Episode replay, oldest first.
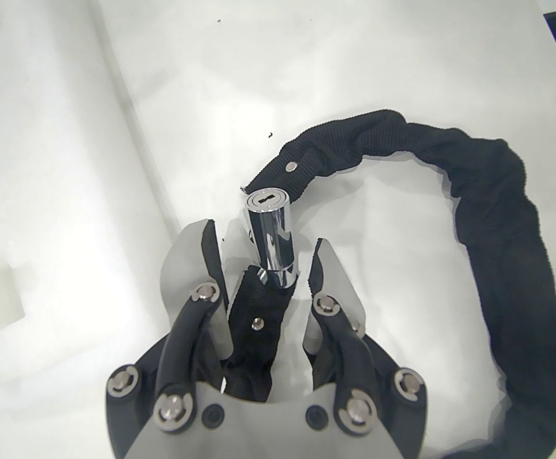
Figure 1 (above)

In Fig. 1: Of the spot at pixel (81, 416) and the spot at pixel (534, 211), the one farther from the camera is the spot at pixel (81, 416).
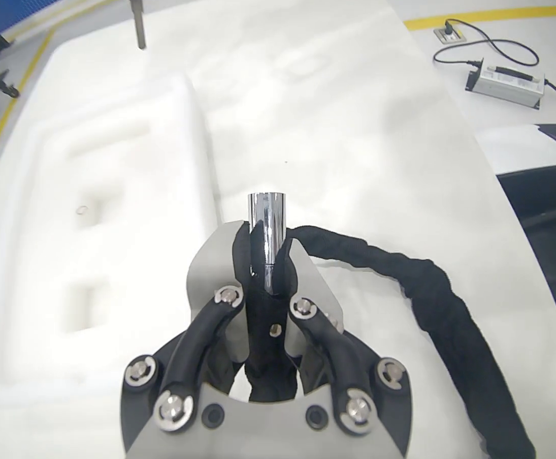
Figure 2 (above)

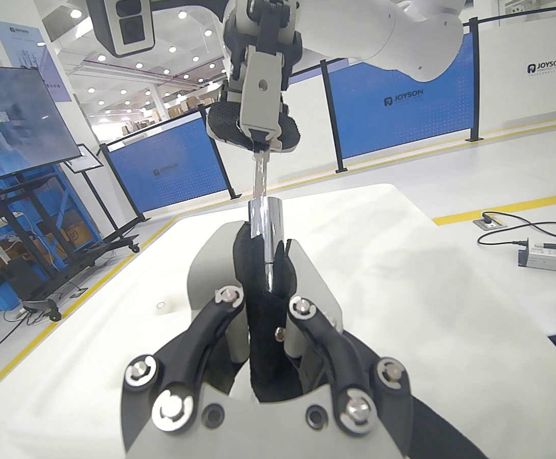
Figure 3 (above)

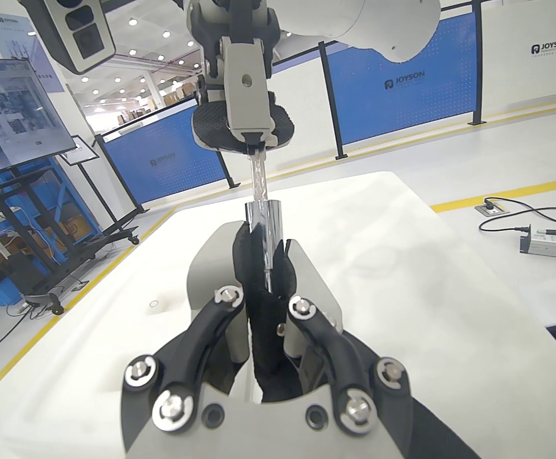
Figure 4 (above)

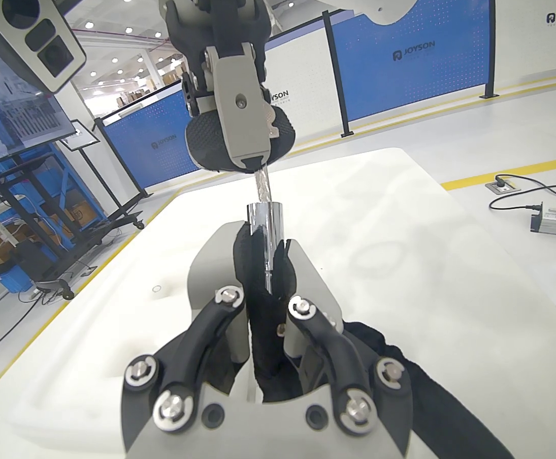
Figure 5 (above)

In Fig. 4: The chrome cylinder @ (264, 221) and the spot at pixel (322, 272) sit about 216 mm from each other.
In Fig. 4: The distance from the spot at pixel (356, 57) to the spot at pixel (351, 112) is 505 mm.
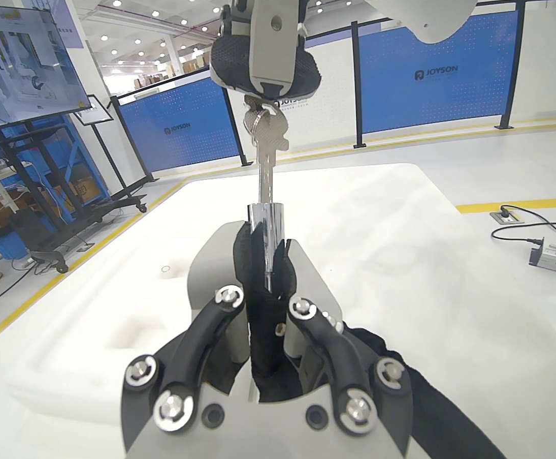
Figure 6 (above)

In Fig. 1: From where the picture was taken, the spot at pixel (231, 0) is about 154 mm away.
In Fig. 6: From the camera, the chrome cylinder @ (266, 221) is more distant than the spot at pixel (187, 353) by 51 mm.
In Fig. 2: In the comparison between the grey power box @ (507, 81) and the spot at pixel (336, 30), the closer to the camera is the spot at pixel (336, 30).
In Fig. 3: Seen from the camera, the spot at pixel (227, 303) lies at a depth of 87 mm.
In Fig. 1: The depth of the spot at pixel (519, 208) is 102 mm.
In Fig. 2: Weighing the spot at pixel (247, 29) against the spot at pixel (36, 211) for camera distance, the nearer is the spot at pixel (36, 211).
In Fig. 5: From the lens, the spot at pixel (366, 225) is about 344 mm away.
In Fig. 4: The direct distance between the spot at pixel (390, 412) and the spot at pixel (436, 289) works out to 230 mm.
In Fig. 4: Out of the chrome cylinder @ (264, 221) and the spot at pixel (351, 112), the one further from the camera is the spot at pixel (351, 112).
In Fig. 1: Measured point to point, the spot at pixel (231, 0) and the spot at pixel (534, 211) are 202 mm apart.
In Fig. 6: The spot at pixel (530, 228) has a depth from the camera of 1153 mm.
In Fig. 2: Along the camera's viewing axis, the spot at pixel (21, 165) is 249 mm out.
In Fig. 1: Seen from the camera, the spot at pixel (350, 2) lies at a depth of 144 mm.
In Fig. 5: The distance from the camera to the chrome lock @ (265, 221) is 119 mm.
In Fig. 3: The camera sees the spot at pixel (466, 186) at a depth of 1818 mm.
